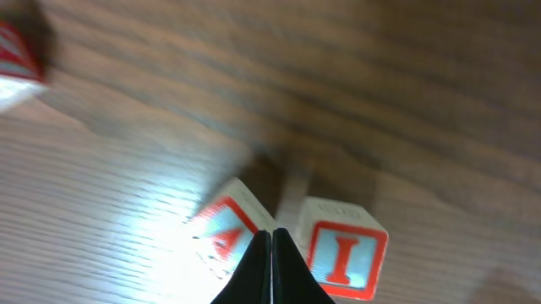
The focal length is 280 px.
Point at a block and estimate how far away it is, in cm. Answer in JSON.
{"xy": [233, 216], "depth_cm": 11.4}
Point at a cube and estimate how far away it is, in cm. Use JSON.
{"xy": [21, 74], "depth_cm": 11.4}
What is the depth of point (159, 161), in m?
0.131
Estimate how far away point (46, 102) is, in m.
0.128
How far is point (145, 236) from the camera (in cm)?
13.5
